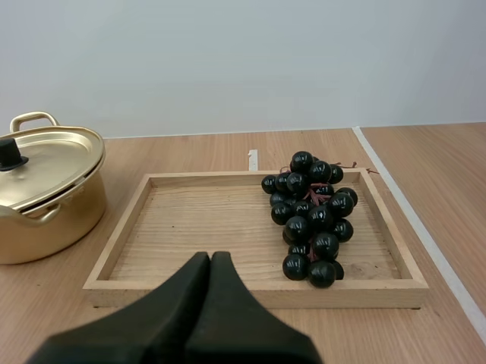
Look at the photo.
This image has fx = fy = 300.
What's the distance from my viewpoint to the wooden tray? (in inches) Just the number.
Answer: 12.2
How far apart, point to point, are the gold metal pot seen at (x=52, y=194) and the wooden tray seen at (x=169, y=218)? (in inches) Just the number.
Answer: 4.2
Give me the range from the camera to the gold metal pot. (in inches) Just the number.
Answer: 9.8
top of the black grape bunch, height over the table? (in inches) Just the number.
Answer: 2.6
